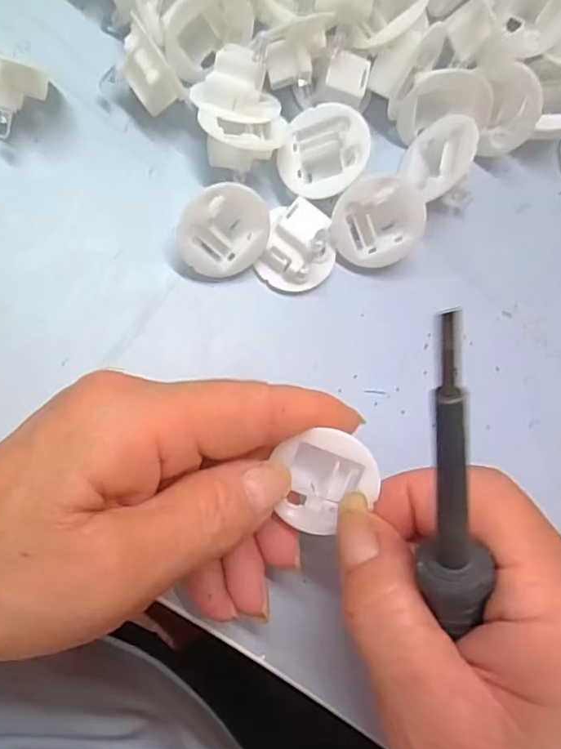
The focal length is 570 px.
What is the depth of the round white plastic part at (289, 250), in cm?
21.1
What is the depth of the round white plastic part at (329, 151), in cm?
20.9
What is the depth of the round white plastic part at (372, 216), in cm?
21.6
